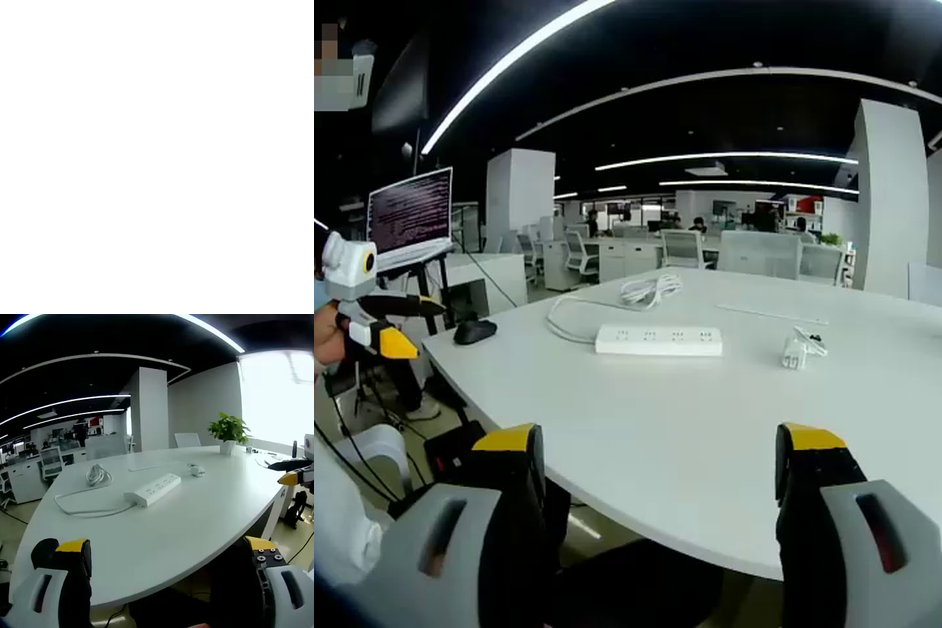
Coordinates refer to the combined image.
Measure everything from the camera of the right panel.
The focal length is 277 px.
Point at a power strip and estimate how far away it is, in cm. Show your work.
Location: (660, 341)
Edges: (596, 340), (721, 342)
Apparent size = √((721 − 596)² + (342 − 340)²) = 125 px
Real size ≈ 20.3 cm
Distance = focal length × real size ÷ apparent size = 277 × 20.3 ÷ 125 = 45.0 cm
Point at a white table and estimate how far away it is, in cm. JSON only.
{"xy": [670, 433], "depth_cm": 26.3}
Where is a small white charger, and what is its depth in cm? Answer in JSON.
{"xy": [801, 348], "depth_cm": 38.3}
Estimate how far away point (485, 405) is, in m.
0.28
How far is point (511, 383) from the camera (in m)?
0.34
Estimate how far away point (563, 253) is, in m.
3.74
